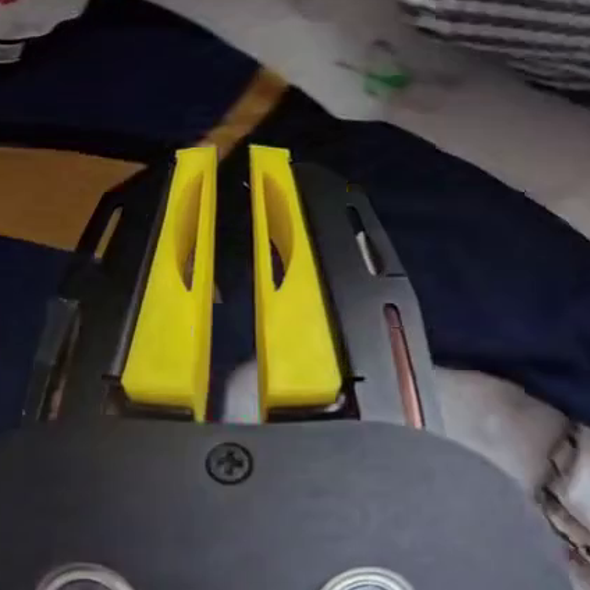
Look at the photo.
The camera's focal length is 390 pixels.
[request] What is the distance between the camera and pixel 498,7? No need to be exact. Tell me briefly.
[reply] Somewhere near 16 cm.
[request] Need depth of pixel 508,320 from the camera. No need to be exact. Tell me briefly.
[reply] Maybe 26 cm.
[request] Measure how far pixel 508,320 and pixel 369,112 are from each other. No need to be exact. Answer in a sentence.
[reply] I get 18 cm.
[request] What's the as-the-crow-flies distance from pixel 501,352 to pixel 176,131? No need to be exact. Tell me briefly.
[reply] Looks like 28 cm.
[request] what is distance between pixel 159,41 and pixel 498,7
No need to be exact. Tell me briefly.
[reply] 26 cm
